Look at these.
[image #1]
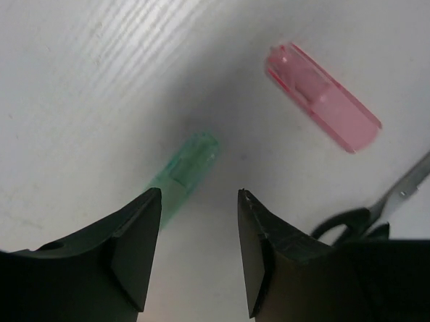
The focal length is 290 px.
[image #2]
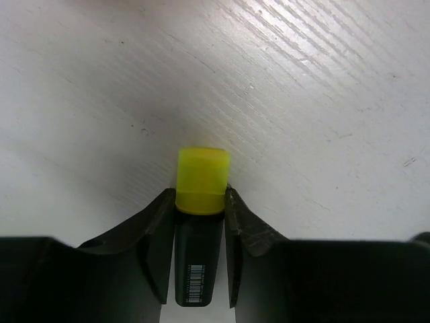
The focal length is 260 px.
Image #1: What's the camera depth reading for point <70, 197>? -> Point <70, 197> is at a depth of 20.1 cm.
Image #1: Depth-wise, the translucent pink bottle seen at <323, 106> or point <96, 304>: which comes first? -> Between the translucent pink bottle seen at <323, 106> and point <96, 304>, the one closer to the camera is point <96, 304>.
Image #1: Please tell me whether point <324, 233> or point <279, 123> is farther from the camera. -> Measured from the camera, the farther of point <324, 233> and point <279, 123> is point <324, 233>.
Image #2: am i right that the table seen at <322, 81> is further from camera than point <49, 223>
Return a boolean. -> False
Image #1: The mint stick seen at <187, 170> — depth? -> The estimated depth of the mint stick seen at <187, 170> from the camera is 19.5 cm.
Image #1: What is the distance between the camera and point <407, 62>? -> The range from the camera to point <407, 62> is 17.5 cm.
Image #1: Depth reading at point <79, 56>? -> Point <79, 56> appears at a camera distance of 16.2 cm.
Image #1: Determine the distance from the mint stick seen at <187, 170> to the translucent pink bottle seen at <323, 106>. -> Between the mint stick seen at <187, 170> and the translucent pink bottle seen at <323, 106>, the distance is 9.6 cm.
